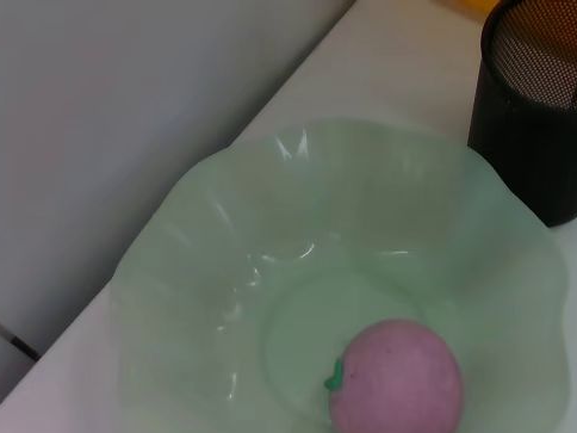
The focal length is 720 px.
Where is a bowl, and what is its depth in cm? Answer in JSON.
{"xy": [225, 298], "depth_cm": 39.7}
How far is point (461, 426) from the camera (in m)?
0.349
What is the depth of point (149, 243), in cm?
36.1
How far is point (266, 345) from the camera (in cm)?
39.2
